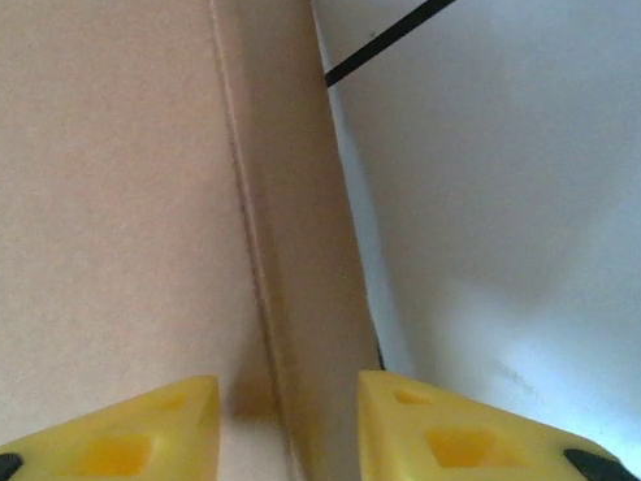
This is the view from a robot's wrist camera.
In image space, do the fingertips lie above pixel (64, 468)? yes
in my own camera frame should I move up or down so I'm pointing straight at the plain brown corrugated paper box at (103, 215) up
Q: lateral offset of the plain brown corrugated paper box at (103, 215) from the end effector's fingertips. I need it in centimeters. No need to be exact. left 4 cm
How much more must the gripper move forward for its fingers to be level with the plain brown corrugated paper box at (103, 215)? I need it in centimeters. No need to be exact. 3 cm
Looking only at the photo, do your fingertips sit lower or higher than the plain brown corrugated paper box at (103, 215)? lower
